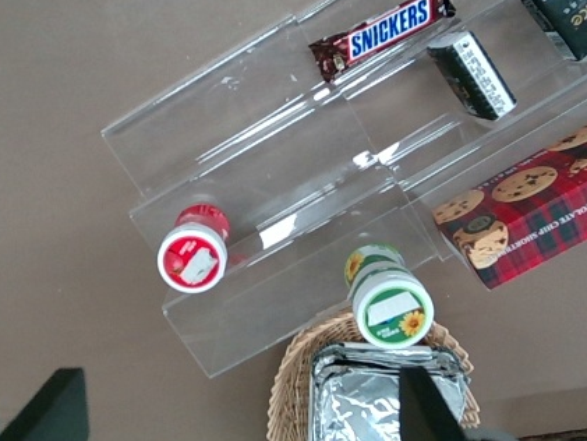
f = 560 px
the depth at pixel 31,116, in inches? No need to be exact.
Maybe 21 inches.
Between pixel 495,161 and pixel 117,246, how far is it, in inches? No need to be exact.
It comes to 16 inches.
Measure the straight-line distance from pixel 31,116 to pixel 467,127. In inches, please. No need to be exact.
I get 17 inches.
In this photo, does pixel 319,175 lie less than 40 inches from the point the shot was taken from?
Yes.
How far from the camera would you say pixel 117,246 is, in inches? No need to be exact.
Pixel 117,246 sits about 23 inches away.
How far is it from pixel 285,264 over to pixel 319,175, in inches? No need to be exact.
About 4 inches apart.
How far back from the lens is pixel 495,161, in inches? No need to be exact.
22 inches or so.
